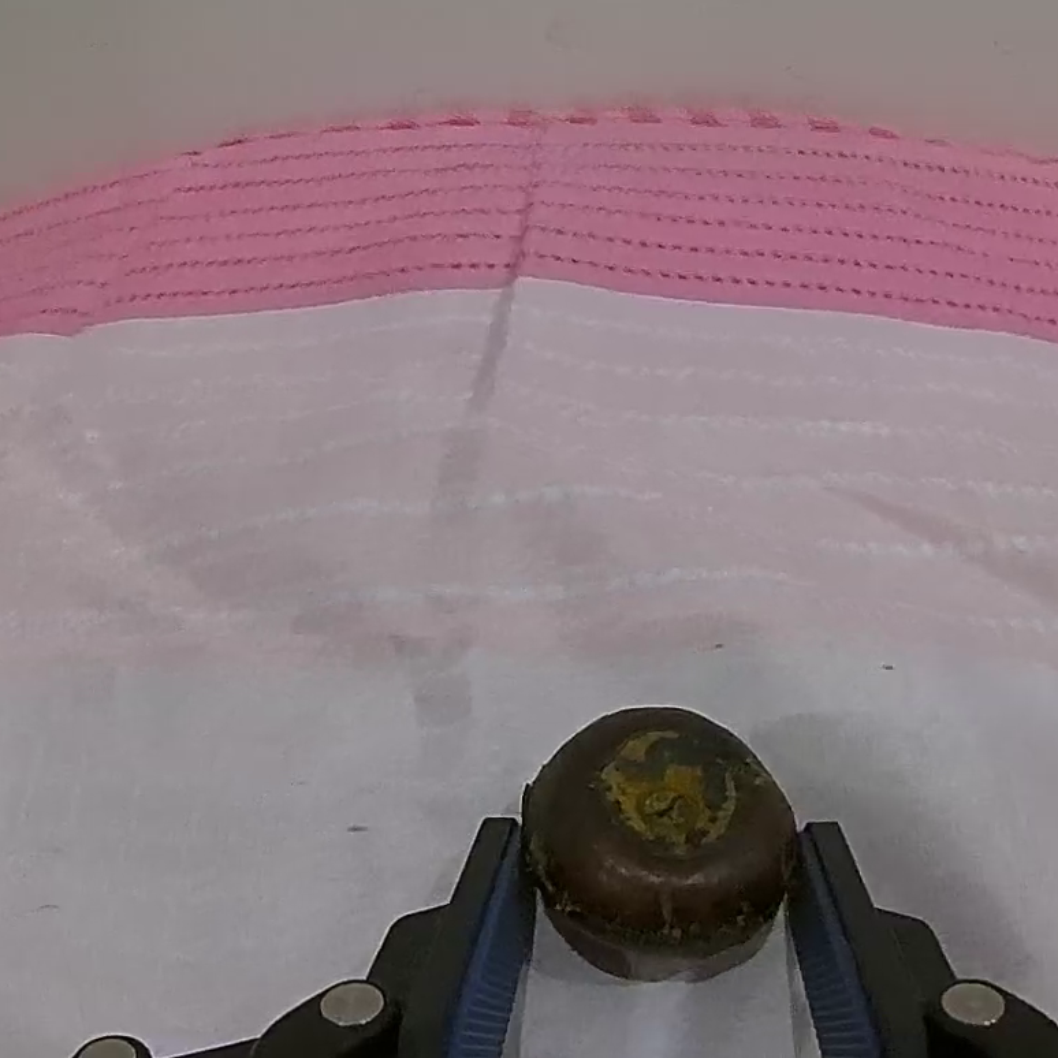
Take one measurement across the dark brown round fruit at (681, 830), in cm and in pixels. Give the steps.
Actual span: about 3.5 cm
Endpoints: (552, 920), (767, 772)
Apparent span = sqrt((767 - 552)^2 + (920 - 772)^2) = 261 px
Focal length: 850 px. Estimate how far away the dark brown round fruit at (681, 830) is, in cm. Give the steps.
Distance = focal length * actual span / apparent span = 850 * 3.5 / 261 = 11.4 cm
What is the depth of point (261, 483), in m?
0.170
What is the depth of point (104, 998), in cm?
10.5
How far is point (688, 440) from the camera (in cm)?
18.6
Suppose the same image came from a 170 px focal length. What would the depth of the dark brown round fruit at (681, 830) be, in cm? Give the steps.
Distance = focal length * actual span / apparent span = 170 * 3.5 / 261 = 2.3 cm
